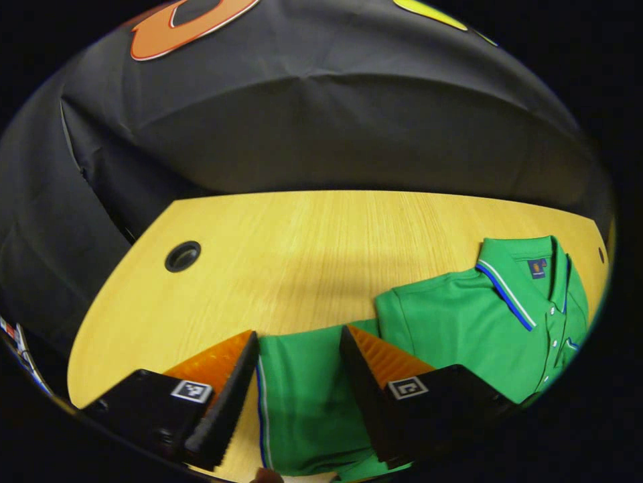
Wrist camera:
Q1. From where the camera is, is pixel (205, 168) the more distant one compared to pixel (147, 292)? True or false?
A1. true

Q2. Can you tell me which is farther away, pixel (219, 231) or pixel (355, 363)?
A2. pixel (219, 231)

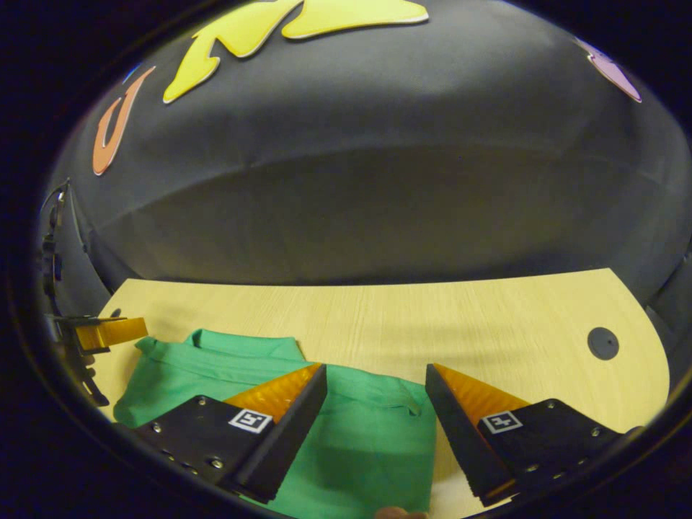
Q3. Can you tell me which is farther away, pixel (463, 101) or pixel (336, 251)?
A3. pixel (336, 251)

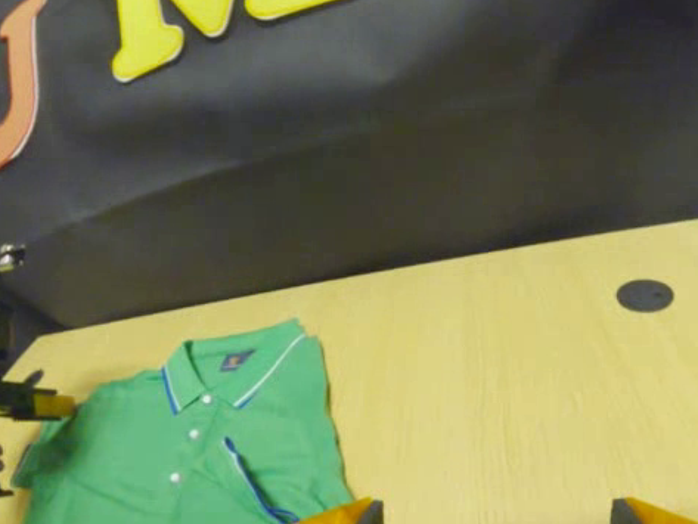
Q4. Can you tell me which is farther away, pixel (620, 177) or pixel (166, 465)?
A4. pixel (620, 177)

